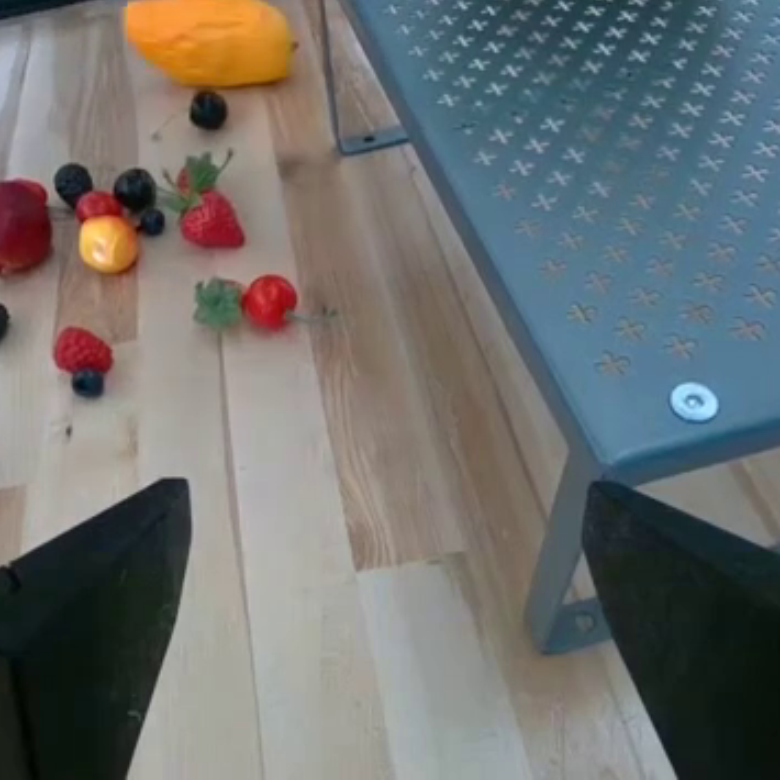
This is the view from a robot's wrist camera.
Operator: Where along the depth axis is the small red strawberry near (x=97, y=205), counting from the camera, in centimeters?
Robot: 40.3 cm
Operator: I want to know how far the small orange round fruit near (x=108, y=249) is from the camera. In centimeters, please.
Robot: 38.1 cm
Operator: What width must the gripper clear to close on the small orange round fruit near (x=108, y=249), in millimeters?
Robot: 30 mm
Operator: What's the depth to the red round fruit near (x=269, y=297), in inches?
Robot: 13.6 in
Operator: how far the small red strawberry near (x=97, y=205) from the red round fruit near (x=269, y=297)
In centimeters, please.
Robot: 13.0 cm
